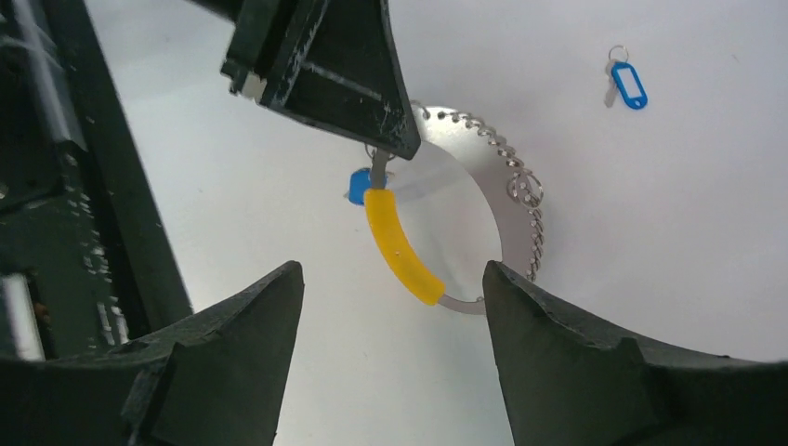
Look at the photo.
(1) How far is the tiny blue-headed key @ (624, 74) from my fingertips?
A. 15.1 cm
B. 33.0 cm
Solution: B.
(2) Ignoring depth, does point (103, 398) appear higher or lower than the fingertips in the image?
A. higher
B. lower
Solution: B.
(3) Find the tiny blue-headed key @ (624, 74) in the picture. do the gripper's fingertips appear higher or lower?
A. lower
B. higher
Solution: A.
